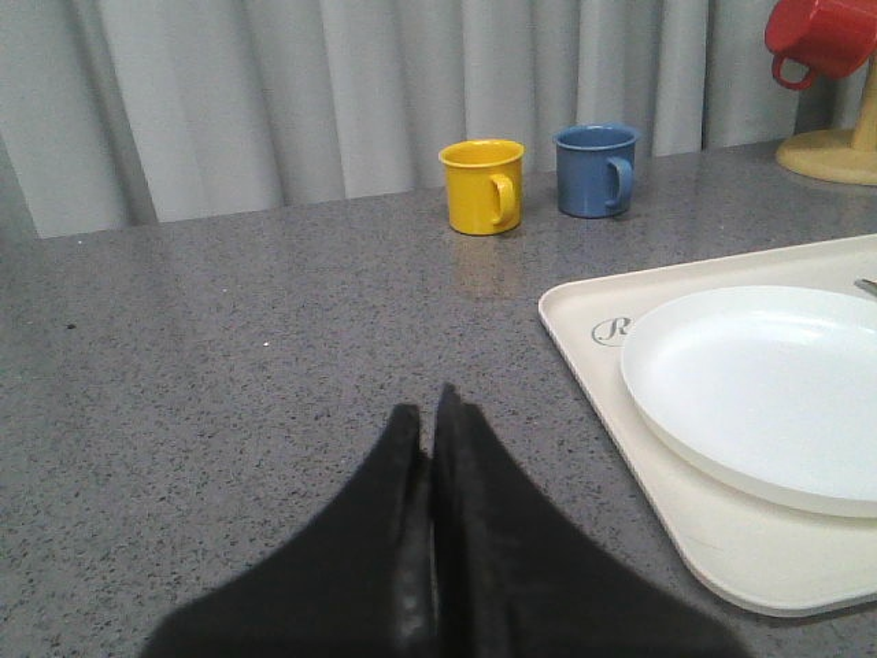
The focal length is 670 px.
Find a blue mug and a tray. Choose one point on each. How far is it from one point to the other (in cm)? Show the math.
Blue mug: pixel (595, 154), depth: about 58.6 cm
Tray: pixel (781, 561), depth: about 27.7 cm
Gap in the image plane: about 23.3 cm
Depth gap = 58.6 - 27.7 = 30.9 cm
Straight-line distance = sqrt(gap in the image plane^2 + depth gap^2) = sqrt(23.3^2 + 30.9^2) = 38.7 cm
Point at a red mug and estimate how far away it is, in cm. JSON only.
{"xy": [829, 34], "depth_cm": 57.9}
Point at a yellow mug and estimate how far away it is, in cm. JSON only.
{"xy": [483, 167], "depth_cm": 57.1}
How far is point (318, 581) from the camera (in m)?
0.07
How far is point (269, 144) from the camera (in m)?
0.70
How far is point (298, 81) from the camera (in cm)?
68.1
